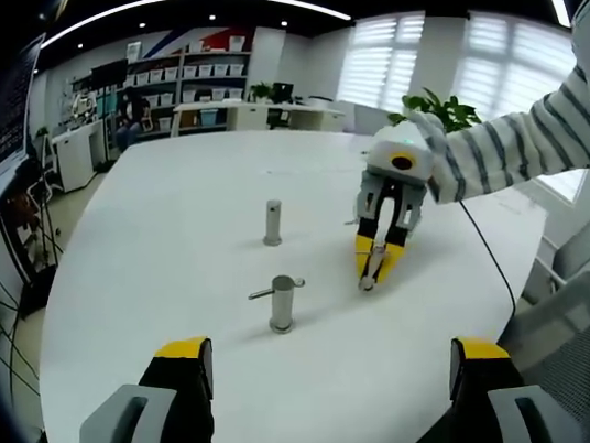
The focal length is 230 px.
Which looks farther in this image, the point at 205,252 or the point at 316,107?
the point at 316,107

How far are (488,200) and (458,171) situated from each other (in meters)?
0.746

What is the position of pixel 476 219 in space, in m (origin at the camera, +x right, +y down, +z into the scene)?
(0.517, -0.016, 0.526)

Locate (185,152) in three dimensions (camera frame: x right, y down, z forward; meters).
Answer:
(-0.376, -0.236, 0.709)

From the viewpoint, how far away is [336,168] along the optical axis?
682 millimetres

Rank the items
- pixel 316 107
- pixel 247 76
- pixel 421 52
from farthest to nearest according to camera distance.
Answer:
pixel 247 76, pixel 316 107, pixel 421 52

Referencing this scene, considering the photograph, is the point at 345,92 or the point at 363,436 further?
the point at 345,92

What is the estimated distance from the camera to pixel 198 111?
423.1 centimetres

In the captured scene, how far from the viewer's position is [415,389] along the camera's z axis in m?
0.161

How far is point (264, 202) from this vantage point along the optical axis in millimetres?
450

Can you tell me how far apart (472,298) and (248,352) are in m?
0.327

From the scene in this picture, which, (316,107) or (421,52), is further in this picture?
(316,107)

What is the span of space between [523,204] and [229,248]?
1546mm

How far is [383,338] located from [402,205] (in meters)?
0.156

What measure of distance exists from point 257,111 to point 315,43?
3.347 meters

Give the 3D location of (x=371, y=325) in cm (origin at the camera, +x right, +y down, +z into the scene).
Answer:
(8.3, 11.6, 23.1)

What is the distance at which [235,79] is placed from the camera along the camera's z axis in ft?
13.961

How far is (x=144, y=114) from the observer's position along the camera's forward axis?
3.466 m

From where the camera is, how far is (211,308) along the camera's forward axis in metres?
0.234

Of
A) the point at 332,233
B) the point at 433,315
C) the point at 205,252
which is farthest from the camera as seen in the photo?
the point at 332,233

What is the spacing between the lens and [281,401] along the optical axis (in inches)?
6.13

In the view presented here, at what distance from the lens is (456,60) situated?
68.74 inches

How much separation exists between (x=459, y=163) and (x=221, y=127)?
16.546 feet
